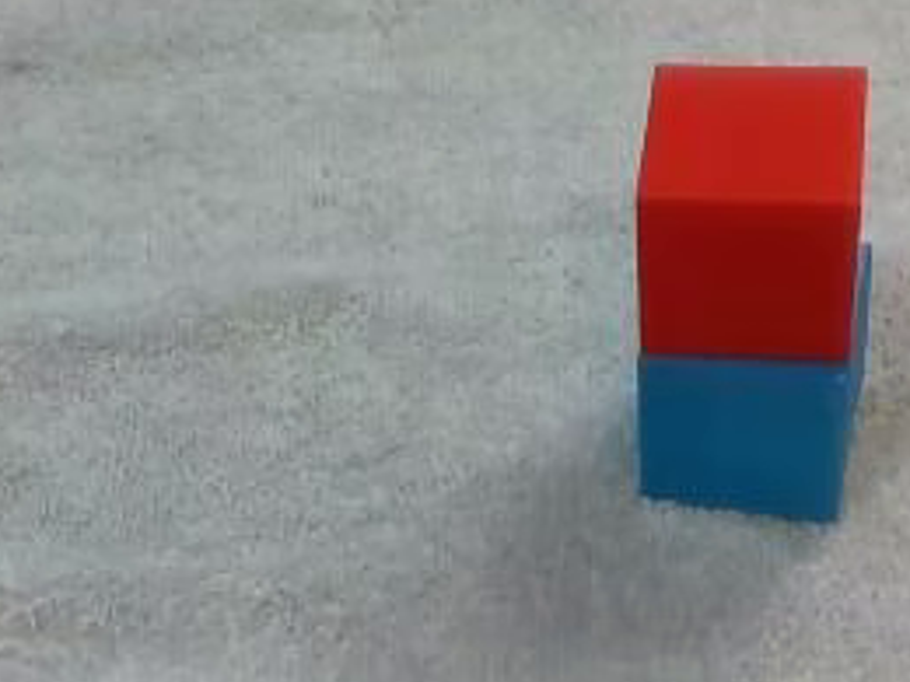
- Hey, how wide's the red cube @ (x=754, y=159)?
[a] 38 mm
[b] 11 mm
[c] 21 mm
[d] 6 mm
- [a]
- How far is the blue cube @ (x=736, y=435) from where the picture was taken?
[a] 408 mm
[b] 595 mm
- [a]
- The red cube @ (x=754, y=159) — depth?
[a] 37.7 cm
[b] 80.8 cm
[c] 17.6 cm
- [a]
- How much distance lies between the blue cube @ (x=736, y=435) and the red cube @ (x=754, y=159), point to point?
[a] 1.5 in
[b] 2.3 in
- [b]
